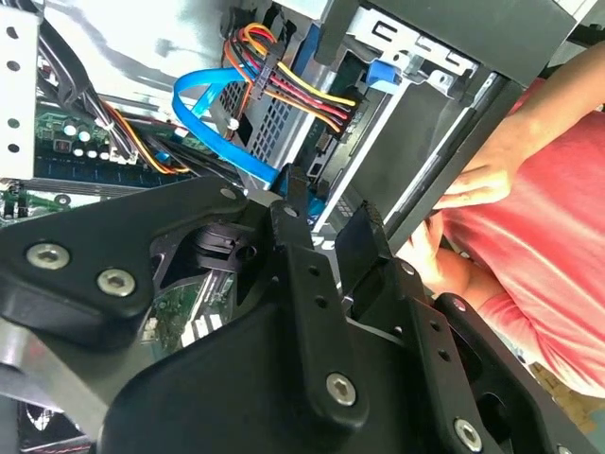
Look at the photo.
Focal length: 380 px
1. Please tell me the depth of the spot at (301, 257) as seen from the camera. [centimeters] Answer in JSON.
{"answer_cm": 9.0}
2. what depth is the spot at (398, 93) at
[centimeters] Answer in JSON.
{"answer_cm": 19.7}
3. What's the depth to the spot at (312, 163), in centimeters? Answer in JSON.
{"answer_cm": 20.9}
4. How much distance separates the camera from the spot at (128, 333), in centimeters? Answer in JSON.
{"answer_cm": 6.5}
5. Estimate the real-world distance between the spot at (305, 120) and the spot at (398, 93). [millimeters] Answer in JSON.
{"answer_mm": 51}
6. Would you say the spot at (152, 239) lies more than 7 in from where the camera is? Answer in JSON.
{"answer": false}
